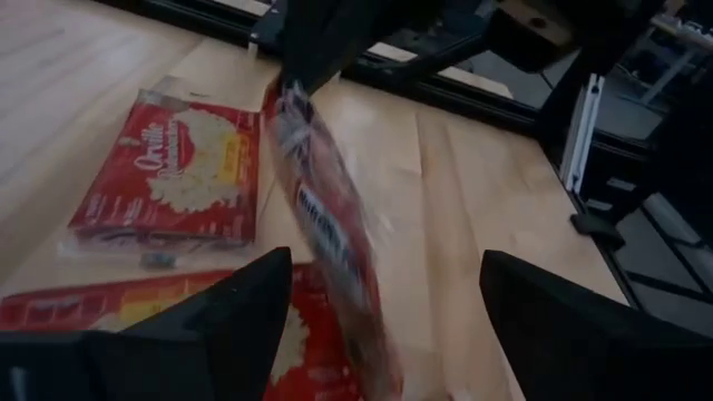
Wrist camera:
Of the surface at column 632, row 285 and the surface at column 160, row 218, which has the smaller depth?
The surface at column 160, row 218
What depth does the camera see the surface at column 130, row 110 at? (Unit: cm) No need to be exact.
29 cm
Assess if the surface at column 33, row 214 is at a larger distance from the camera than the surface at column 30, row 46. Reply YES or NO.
NO
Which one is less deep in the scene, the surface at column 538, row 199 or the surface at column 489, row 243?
The surface at column 489, row 243
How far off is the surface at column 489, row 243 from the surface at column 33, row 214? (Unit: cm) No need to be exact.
34 cm
